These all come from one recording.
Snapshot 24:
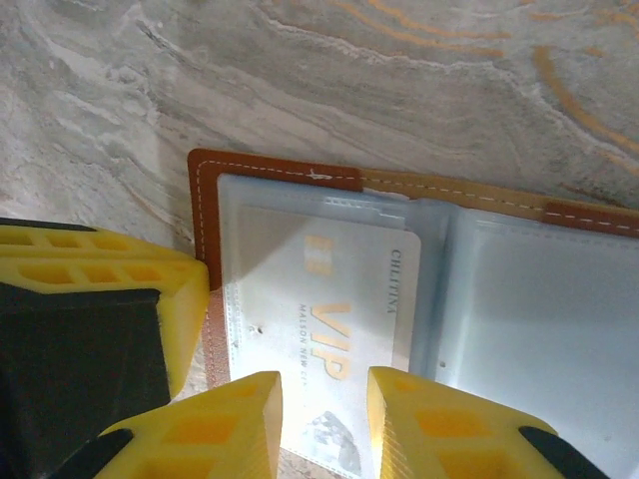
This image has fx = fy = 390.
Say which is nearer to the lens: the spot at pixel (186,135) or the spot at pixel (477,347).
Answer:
The spot at pixel (477,347) is in front.
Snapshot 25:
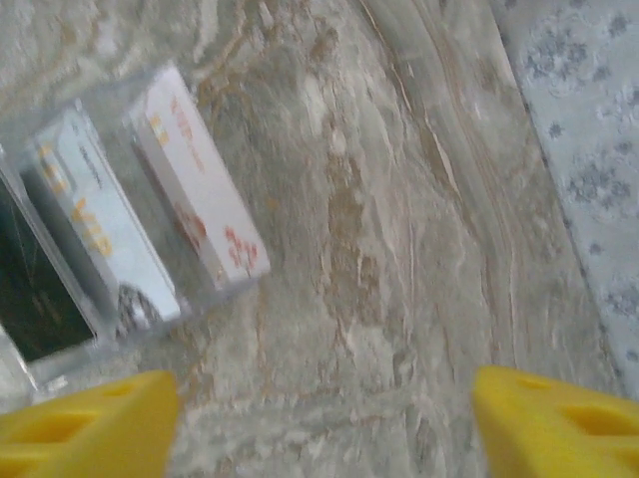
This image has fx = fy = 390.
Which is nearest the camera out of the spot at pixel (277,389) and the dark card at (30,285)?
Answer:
The dark card at (30,285) is nearer.
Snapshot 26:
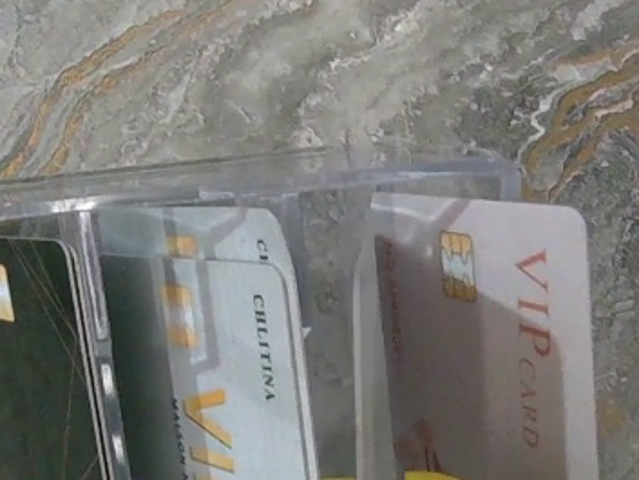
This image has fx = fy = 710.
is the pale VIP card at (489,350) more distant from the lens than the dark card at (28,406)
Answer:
no
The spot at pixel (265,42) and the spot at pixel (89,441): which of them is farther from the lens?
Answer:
The more distant is the spot at pixel (265,42).
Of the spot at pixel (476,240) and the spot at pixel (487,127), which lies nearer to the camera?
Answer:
The spot at pixel (476,240) is in front.
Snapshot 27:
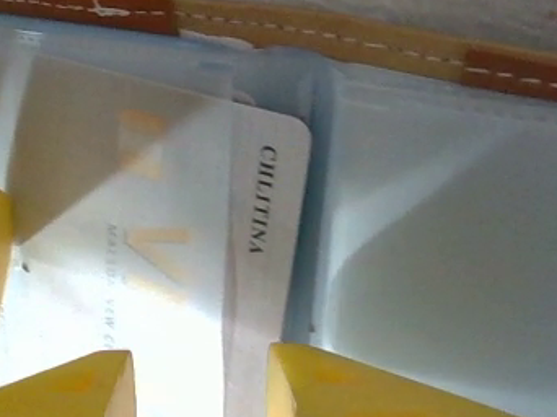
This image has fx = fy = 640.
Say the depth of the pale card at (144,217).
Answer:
I'd say 10.4cm.
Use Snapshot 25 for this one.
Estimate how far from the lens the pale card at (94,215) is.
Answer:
16.6cm from the camera.
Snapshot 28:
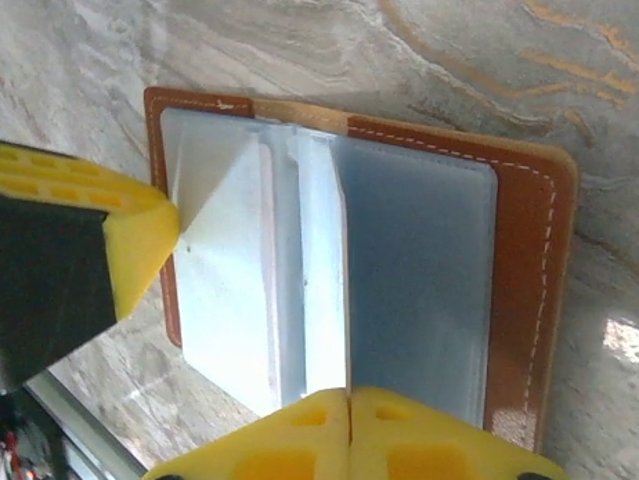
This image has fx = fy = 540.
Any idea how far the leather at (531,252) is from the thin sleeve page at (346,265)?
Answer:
It's about 4.7cm.
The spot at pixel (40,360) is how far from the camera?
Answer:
The depth is 15.7cm.
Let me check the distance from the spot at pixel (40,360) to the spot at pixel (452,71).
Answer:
Around 13.5cm.
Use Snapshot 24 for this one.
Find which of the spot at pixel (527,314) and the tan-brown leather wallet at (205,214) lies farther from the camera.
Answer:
The tan-brown leather wallet at (205,214) is more distant.
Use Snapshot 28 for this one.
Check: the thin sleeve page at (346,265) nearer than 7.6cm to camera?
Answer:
no
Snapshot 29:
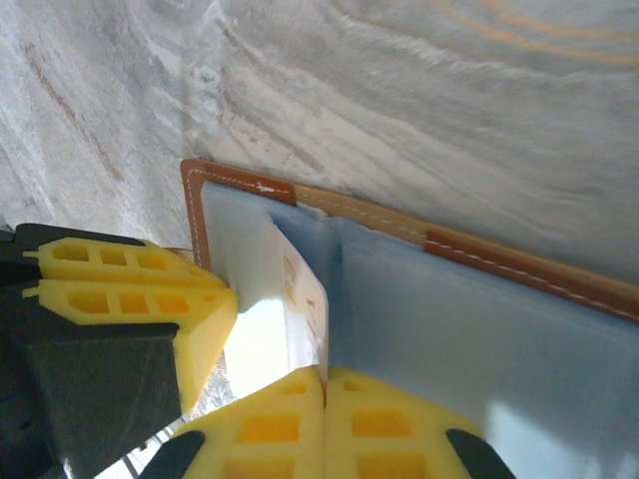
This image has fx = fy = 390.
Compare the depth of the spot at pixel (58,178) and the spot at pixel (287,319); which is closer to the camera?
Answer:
It's the spot at pixel (287,319).
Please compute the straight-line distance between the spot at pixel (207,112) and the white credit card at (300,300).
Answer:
Around 7.1cm, point to point.
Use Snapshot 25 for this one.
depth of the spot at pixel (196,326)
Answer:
22.5cm.
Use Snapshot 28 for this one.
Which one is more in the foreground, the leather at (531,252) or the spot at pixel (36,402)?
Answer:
Looks like the leather at (531,252).
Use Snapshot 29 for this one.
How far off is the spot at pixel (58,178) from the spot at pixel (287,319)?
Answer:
It's about 24.0cm.
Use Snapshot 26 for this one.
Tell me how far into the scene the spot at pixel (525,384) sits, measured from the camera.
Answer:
Depth: 9.8cm.
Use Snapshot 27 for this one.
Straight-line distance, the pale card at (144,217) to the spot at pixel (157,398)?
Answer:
It's about 3.8cm.
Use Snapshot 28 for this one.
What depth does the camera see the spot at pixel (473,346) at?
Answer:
Maybe 12.0cm.
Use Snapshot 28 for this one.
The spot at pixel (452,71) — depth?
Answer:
The depth is 11.4cm.
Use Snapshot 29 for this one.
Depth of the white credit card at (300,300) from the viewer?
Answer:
It's about 10.9cm away.
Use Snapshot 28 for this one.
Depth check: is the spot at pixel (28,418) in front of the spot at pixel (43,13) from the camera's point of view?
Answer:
no
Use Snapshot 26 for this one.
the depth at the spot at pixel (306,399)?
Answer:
About 11.2cm.
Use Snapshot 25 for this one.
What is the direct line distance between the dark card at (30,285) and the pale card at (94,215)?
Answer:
approx 4.2cm
